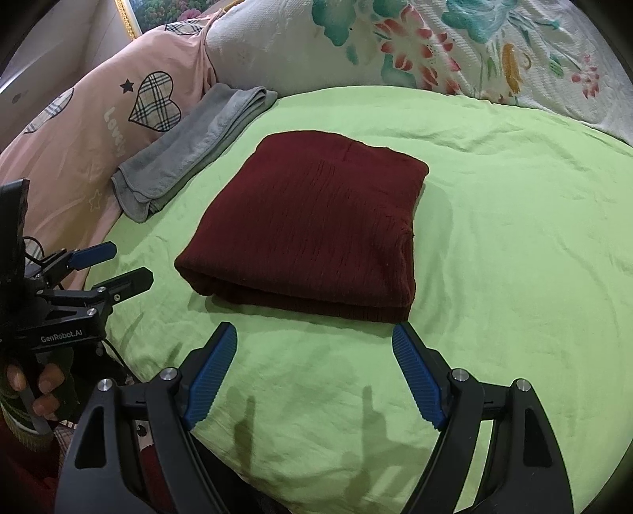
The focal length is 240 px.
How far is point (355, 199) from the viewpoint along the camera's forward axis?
0.21 m

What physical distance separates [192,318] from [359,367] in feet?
0.62

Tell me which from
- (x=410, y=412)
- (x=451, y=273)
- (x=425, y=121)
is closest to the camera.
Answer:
(x=410, y=412)

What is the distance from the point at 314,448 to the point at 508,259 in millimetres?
244

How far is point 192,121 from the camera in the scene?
587 mm

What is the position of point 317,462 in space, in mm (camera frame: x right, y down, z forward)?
(3, 152, 134)

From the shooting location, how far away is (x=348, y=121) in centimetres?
41.2

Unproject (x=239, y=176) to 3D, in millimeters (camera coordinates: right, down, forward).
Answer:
(-89, -100, 274)

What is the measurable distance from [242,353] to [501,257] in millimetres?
268

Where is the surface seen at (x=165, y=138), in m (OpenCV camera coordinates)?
(-0.437, -0.358, 0.558)

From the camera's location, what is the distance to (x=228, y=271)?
0.20 m

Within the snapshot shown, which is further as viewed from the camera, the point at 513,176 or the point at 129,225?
the point at 129,225

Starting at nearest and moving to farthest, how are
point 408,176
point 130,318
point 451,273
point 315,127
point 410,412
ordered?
point 410,412 < point 451,273 < point 408,176 < point 130,318 < point 315,127

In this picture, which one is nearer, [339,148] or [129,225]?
[339,148]

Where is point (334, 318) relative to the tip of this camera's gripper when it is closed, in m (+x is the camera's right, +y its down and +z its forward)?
(0.018, 0.015, 0.074)

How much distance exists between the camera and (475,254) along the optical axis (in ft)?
0.67

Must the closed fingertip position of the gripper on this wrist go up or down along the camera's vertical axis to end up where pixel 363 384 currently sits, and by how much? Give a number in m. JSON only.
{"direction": "down", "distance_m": 0.059}

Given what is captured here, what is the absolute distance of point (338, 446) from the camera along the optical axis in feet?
0.46

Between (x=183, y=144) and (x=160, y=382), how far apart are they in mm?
658

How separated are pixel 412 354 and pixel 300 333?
127mm

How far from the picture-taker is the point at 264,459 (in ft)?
0.47

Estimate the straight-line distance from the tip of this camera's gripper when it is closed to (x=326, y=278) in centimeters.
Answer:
6.0

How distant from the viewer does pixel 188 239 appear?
34.1cm

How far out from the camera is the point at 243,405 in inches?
6.87

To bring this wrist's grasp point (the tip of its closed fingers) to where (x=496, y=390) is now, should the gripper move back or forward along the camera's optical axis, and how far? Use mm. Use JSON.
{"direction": "back", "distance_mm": 71}

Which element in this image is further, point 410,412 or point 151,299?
point 151,299

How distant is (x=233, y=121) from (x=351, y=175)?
443 mm
